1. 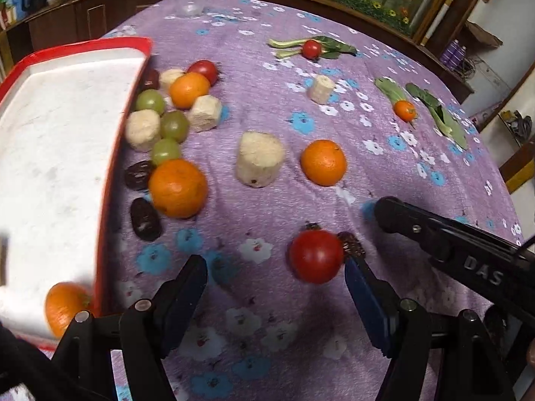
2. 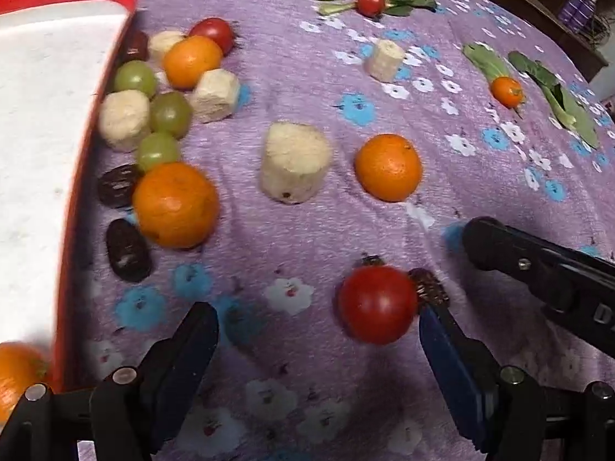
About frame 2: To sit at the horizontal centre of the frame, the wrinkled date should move right.
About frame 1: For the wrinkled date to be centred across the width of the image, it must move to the right.
